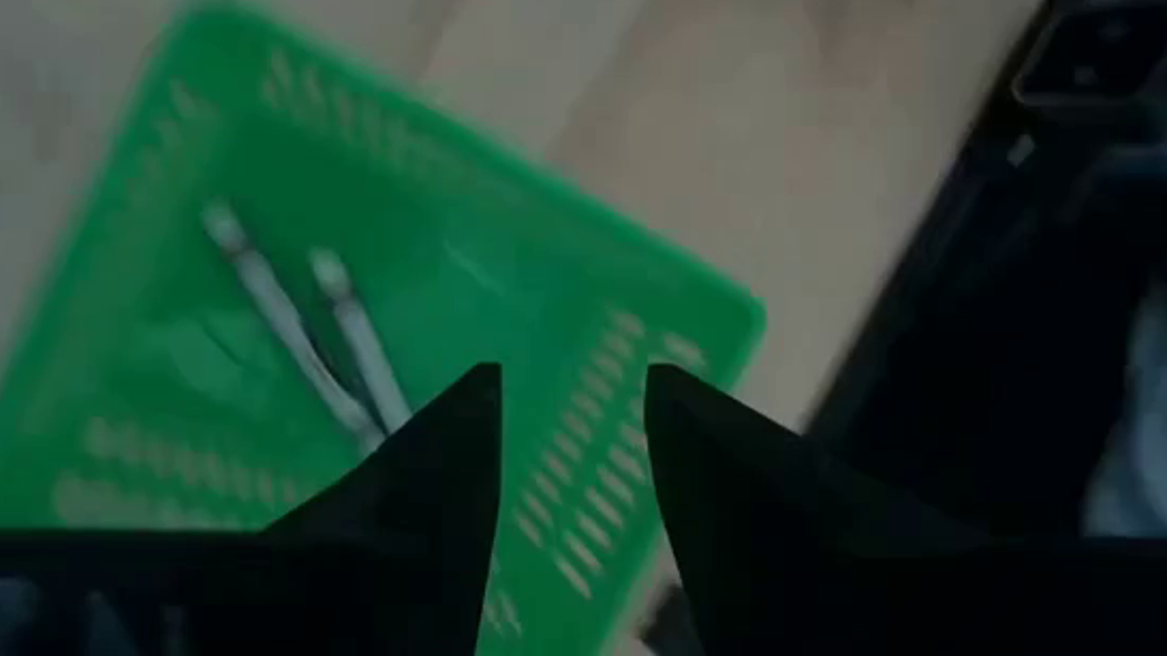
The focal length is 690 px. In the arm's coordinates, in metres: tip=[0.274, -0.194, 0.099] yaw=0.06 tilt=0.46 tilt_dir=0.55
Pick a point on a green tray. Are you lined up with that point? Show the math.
Green tray: at (287, 411)
Going straight down, the gripper lands at: (412, 301)
Offset right in the picture ~ -0.036 m
Offset up in the picture ~ -0.029 m
Picture right, in the arm's axes = (cos(yaw), sin(yaw)) = (cos(0.06), sin(0.06)) = (0.998, 0.060)
Picture up, in the arm's axes = (-sin(yaw), cos(yaw)) = (-0.060, 0.998)
Move = offset right * picture right + offset up * picture up = -0.036 * (0.998, 0.060) + (-0.029) * (-0.060, 0.998) = (-0.034, -0.031) m
New position = tip + move = (0.274, -0.194) + (-0.034, -0.031) = (0.240, -0.225) m
Length of the move = sqrt((-0.034)**2 + (-0.031)**2) = 0.046 m
Lined up (within 0.02 m)? 0.046 >= 0.02, so no
